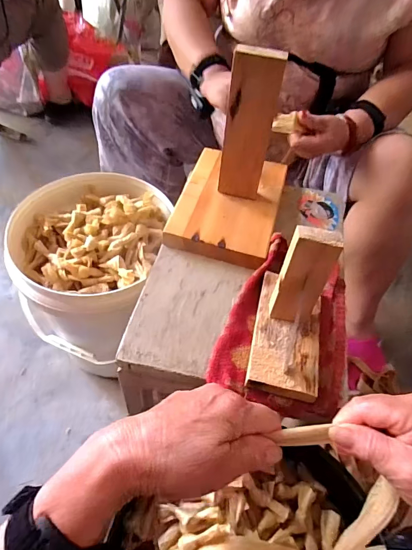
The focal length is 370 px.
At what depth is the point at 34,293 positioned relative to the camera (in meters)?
0.589

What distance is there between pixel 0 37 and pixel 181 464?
1291mm

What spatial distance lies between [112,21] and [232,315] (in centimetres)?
194.9

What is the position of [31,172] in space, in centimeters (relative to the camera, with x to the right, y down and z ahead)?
(-61.4, -35.9, 132.1)

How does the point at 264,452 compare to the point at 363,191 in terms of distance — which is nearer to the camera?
the point at 264,452

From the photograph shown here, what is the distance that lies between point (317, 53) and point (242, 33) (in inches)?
5.60

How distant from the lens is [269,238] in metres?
0.498

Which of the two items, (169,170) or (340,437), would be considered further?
(169,170)

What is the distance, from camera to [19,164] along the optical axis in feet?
4.330

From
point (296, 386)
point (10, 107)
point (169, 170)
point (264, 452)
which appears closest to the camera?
point (264, 452)

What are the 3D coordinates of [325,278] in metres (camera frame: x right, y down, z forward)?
(0.119, 0.003, 0.376)

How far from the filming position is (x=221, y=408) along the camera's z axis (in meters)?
0.253

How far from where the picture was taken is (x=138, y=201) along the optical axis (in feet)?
2.374

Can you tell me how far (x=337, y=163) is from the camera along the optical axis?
2.381 feet

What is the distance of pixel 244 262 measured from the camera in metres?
0.487

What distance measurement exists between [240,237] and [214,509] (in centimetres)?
31.7

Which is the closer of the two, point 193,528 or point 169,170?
point 193,528

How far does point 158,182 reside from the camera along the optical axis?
0.962 m

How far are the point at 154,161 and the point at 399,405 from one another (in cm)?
76.9

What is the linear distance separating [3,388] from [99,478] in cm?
73.6

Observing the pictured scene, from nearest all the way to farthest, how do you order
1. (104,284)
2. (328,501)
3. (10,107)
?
(328,501), (104,284), (10,107)

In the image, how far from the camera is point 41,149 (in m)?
1.403

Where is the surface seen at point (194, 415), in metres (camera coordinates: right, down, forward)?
(-0.007, 0.093, 0.248)
